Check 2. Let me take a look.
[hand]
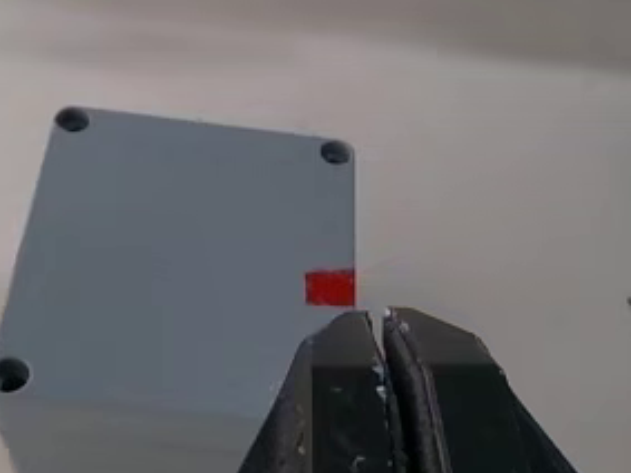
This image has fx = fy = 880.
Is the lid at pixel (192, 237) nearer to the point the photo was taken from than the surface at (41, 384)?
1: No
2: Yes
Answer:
1
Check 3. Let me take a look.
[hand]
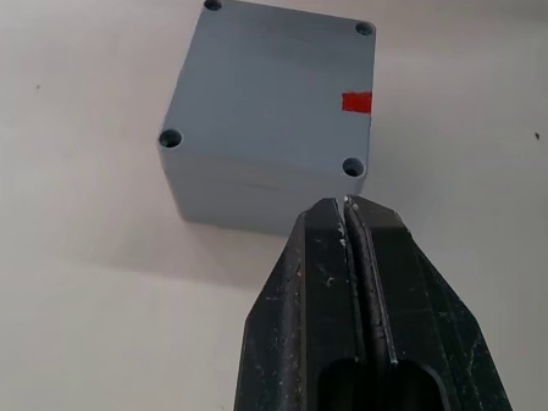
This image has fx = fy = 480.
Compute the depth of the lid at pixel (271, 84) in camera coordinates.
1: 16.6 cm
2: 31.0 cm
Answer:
1
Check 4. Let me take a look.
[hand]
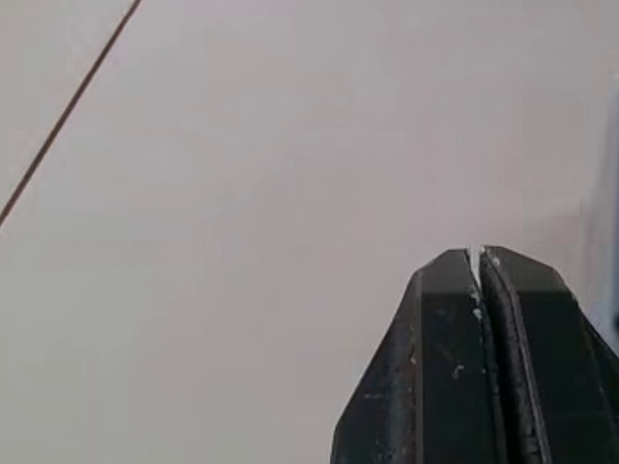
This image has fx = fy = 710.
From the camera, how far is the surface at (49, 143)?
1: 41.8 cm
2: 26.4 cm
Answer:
2
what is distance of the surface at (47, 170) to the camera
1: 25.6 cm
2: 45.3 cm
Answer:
1
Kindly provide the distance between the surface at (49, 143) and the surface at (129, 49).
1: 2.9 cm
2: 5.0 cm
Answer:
2
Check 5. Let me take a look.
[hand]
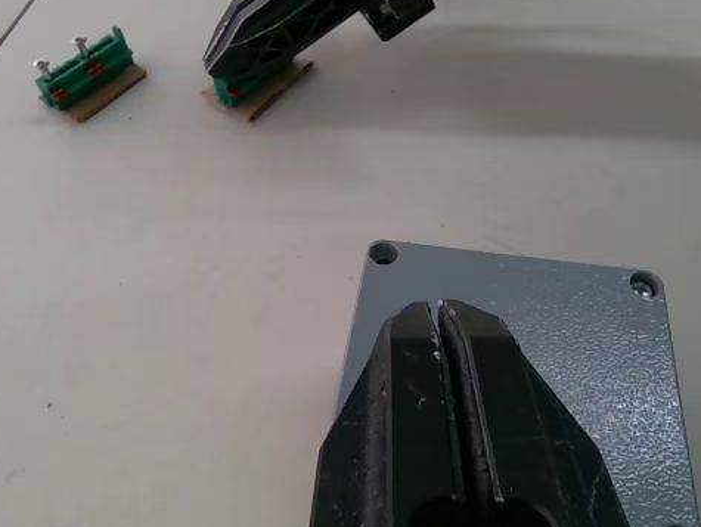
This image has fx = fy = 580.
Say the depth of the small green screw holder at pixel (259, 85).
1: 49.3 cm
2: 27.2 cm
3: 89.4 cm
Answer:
2
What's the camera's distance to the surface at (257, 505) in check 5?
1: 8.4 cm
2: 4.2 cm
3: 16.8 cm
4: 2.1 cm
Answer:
3
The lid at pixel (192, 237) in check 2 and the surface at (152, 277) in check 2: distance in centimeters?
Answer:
1.3 cm
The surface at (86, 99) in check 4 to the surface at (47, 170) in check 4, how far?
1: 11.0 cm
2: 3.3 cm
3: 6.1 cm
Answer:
2
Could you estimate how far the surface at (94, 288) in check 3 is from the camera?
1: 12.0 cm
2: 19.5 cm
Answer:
2
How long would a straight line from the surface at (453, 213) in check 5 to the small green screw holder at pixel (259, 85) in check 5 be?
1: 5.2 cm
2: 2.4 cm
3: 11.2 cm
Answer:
3
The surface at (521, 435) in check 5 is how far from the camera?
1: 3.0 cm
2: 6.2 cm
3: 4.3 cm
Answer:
2
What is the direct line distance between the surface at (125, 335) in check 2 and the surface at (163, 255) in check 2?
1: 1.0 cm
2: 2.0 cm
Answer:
2
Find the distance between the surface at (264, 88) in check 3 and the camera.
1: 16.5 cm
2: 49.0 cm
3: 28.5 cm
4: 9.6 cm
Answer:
1
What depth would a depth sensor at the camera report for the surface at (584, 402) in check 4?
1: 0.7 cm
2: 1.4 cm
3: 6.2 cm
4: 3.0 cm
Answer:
3
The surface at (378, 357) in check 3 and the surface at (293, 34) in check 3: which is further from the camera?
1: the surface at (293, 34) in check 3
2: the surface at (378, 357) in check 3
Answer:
1
